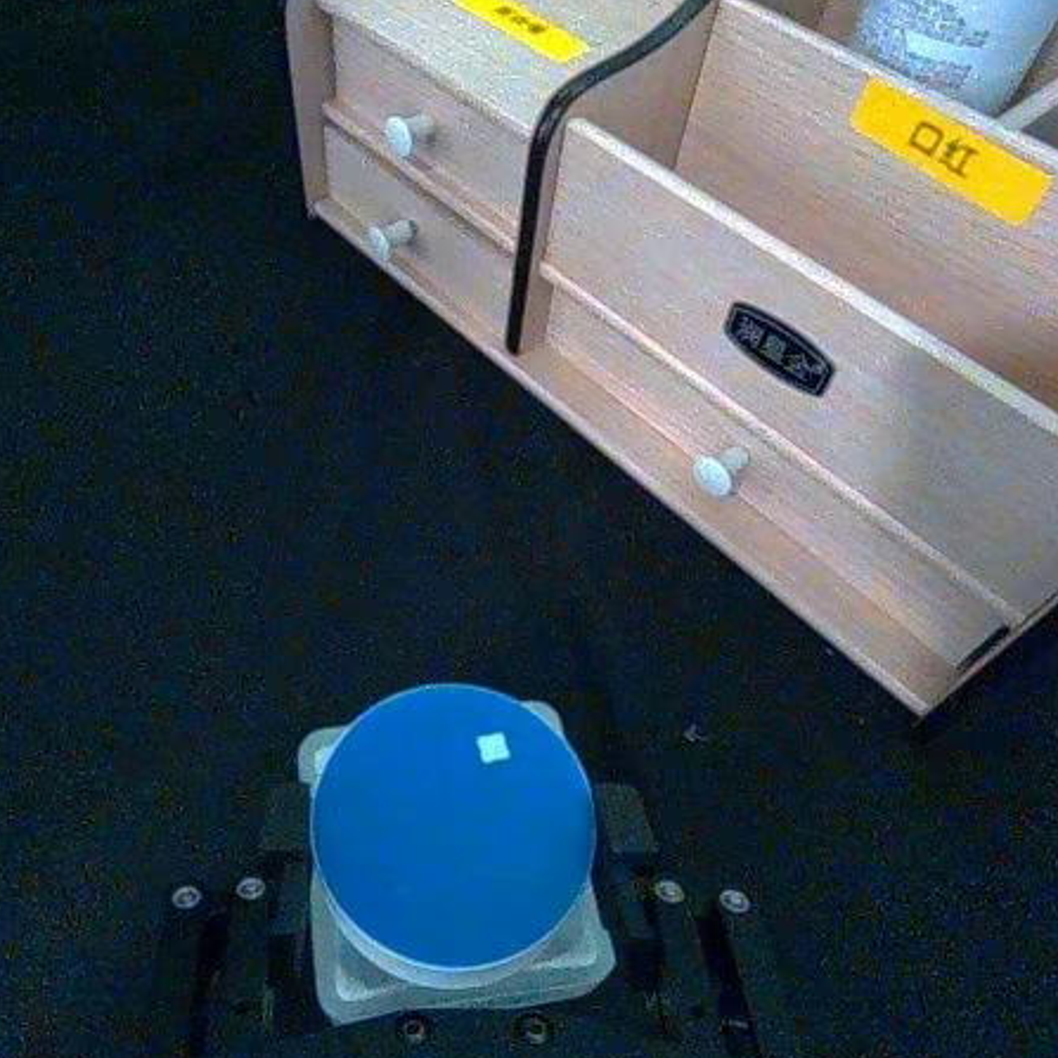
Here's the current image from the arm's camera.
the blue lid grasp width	45 mm
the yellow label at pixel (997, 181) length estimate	50 mm
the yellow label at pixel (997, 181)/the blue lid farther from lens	the yellow label
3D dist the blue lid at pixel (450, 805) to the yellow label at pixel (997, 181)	196 mm
